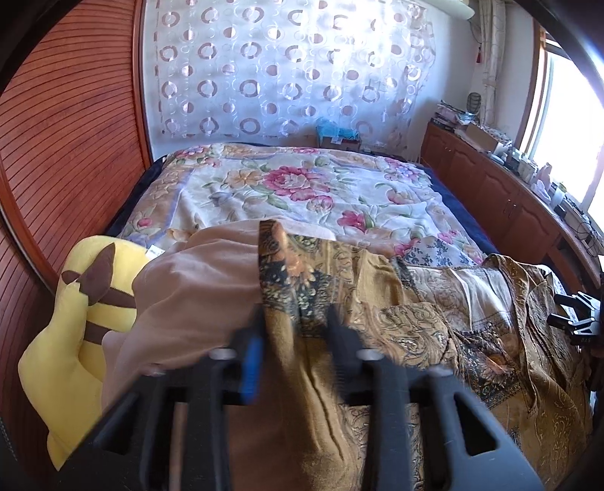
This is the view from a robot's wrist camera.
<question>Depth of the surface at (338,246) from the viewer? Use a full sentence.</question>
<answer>The estimated depth of the surface at (338,246) from the camera is 168 mm.</answer>
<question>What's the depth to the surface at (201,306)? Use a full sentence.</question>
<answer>The surface at (201,306) has a depth from the camera of 126 mm.</answer>
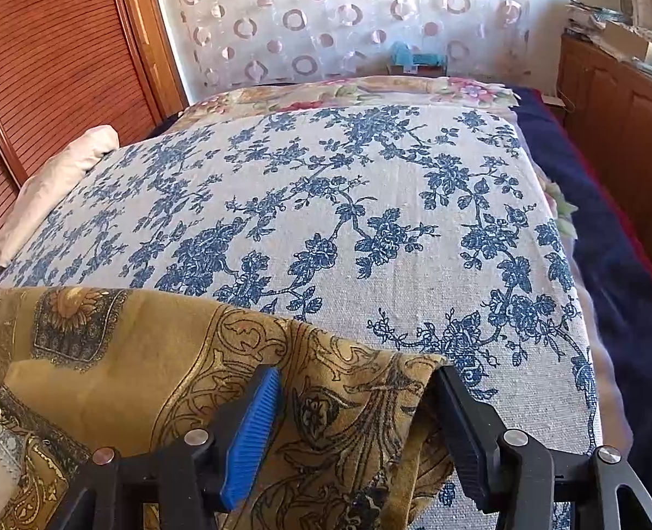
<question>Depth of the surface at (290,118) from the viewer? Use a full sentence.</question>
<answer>The estimated depth of the surface at (290,118) from the camera is 305 mm.</answer>
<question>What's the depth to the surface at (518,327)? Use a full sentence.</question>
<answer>The surface at (518,327) has a depth from the camera of 129 mm.</answer>
